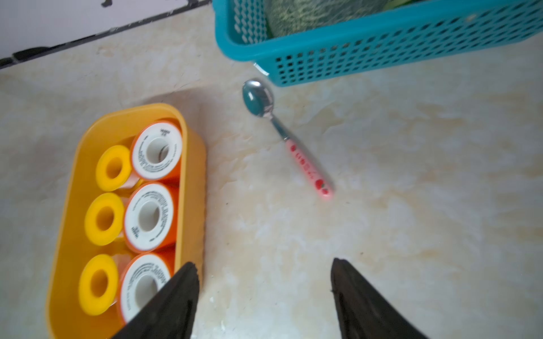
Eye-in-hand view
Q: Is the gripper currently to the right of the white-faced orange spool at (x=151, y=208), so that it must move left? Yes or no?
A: yes
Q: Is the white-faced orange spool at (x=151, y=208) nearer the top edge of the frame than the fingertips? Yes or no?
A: Yes.
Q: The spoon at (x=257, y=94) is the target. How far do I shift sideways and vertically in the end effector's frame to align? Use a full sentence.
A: The sideways and vertical offset from the gripper's axis to the spoon at (x=257, y=94) is 1.3 centimeters left and 5.2 centimeters up.
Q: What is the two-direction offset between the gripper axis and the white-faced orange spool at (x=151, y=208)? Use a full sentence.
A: The in-plane displacement from the gripper axis to the white-faced orange spool at (x=151, y=208) amounts to 13.7 centimeters left and 5.7 centimeters down.
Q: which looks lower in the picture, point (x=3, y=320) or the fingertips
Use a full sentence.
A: Point (x=3, y=320) is lower in the picture.
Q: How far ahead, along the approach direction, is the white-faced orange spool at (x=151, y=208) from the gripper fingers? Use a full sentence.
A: The axial distance from the jaws to the white-faced orange spool at (x=151, y=208) is 11.6 centimeters.
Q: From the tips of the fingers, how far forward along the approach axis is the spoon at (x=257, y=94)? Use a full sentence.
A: Along where the gripper points, the separation between its tips and the spoon at (x=257, y=94) is 20.2 centimeters.
